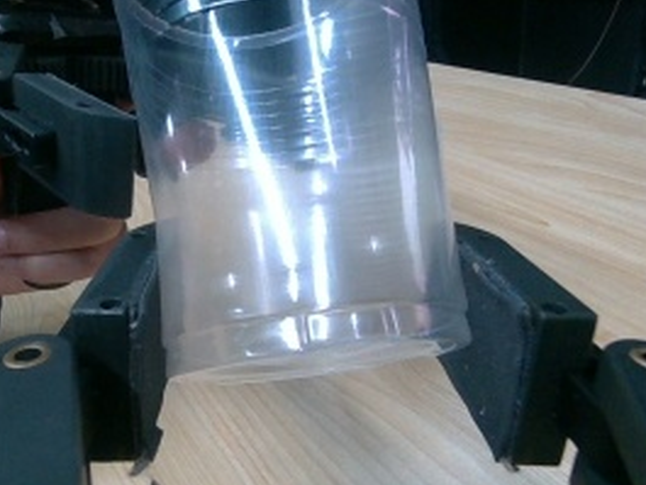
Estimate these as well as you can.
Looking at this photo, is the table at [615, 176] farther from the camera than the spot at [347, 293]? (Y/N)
Y

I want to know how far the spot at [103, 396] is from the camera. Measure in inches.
3 inches

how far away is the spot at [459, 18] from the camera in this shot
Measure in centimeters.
159 centimeters

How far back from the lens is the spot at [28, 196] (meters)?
0.19 meters

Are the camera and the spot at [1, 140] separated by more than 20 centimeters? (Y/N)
N

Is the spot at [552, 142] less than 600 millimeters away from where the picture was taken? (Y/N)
Y

